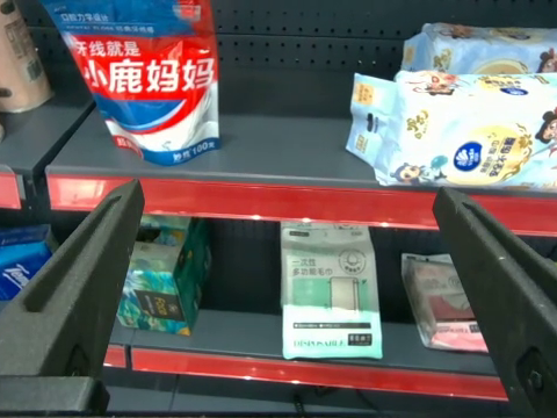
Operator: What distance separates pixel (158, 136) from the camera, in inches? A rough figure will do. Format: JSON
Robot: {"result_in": 15}
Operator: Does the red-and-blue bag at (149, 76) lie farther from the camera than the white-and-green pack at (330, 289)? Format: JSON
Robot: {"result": false}
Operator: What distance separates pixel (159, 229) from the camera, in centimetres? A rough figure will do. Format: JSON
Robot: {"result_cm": 60}
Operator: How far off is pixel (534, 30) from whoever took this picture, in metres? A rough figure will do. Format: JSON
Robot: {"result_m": 0.46}
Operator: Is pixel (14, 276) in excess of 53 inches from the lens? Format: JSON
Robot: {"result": false}
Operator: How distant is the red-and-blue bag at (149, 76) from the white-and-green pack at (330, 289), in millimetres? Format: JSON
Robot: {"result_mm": 450}
